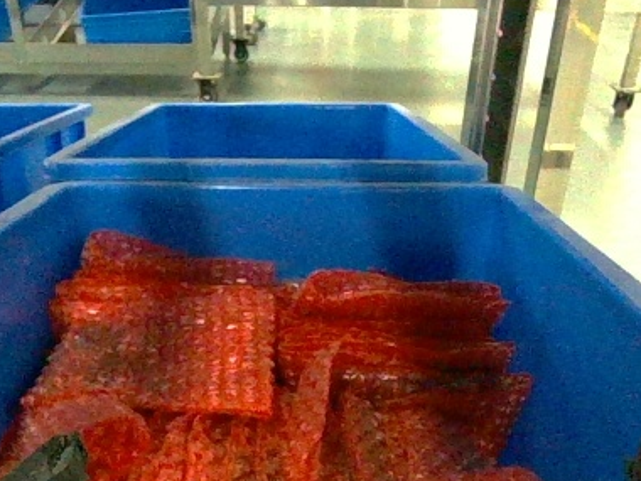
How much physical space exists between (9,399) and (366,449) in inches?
8.05

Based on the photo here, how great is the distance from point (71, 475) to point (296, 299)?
0.344 m

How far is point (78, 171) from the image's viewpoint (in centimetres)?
51.9

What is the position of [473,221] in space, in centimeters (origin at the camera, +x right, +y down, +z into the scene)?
(11.3, -1.3, 51.5)

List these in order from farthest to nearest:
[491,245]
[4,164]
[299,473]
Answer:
[4,164]
[491,245]
[299,473]

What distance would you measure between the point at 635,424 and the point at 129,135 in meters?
0.611

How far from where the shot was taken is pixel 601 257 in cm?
35.7

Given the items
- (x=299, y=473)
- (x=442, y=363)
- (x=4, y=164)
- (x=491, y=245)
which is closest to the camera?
(x=299, y=473)

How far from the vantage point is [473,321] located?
1.423ft

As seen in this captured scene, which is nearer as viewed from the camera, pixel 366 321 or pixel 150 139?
pixel 366 321

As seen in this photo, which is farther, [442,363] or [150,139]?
[150,139]

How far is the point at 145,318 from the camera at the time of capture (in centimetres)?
41.5

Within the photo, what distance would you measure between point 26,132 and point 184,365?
1.500ft

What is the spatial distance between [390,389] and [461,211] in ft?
0.555

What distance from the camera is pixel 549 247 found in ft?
1.299

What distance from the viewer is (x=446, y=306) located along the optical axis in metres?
0.428

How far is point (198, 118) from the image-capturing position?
0.946 metres

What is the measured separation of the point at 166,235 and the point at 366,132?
513 millimetres

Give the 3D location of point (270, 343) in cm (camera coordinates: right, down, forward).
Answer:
(-3.0, 6.1, 39.3)

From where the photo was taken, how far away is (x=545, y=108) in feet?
2.562

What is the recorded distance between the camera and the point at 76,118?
874mm

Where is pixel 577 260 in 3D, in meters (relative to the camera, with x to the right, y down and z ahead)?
(0.132, 0.011, 0.355)

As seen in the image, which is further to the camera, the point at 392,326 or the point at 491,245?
the point at 491,245
